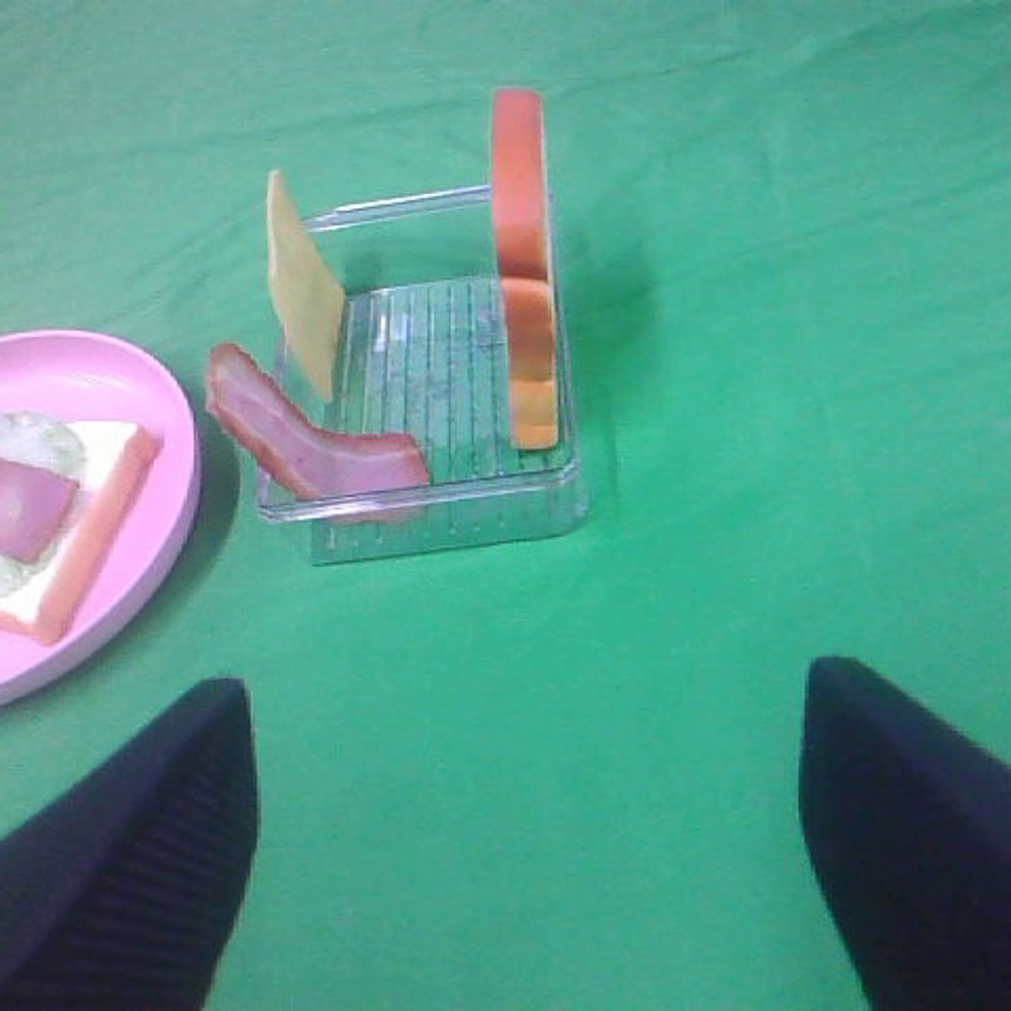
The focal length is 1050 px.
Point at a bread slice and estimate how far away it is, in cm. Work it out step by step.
Position in the image: (38, 609)
Endpoints: (11, 630), (126, 422)
Size in the image = √((126 - 11)² + (630 - 422)²) = 238 px
Physical size ≈ 10.8 cm
Depth = focal length · physical size / size in the image = 1050 · 10.8 / 238 = 47.6 cm
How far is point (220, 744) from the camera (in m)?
0.105
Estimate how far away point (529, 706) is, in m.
0.401
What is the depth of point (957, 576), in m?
0.405
